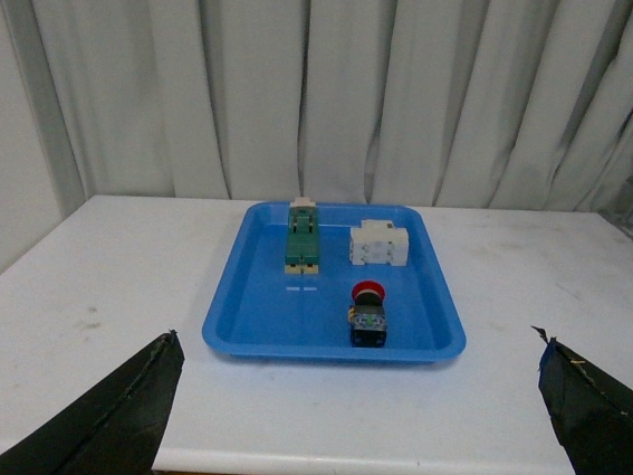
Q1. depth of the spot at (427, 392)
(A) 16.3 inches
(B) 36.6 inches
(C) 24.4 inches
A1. A

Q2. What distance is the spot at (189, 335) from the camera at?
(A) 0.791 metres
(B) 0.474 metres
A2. B

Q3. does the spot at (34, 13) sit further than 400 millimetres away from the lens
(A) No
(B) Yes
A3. B

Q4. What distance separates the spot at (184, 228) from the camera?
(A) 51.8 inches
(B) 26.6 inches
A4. B

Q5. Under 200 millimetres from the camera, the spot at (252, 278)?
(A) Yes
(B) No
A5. B

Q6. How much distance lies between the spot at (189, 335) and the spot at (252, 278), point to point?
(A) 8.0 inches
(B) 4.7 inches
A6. B

